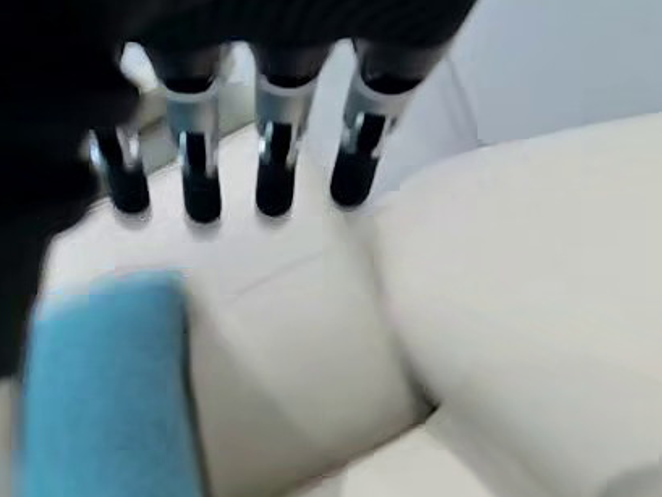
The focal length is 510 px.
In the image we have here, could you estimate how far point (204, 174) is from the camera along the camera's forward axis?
163mm

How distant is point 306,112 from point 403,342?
425mm

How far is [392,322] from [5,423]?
501 millimetres

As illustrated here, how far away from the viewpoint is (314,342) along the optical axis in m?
0.543

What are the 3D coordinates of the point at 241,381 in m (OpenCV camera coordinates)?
(-0.093, 0.140, 0.523)

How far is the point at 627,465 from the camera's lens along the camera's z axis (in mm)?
226

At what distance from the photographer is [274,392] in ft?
1.732

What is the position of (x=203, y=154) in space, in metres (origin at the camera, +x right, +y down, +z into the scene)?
(-0.038, -0.028, 0.152)

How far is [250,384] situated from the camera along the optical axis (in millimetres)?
524

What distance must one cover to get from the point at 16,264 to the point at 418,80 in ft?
0.268

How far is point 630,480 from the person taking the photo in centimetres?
22.4

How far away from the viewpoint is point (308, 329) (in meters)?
0.545

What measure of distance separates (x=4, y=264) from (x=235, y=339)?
49.4 centimetres

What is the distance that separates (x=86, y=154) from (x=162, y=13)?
18mm

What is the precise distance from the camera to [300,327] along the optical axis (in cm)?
54.3

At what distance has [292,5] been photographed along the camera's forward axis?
70 millimetres

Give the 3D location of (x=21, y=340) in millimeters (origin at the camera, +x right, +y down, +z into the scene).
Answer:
(-39, 11, 59)
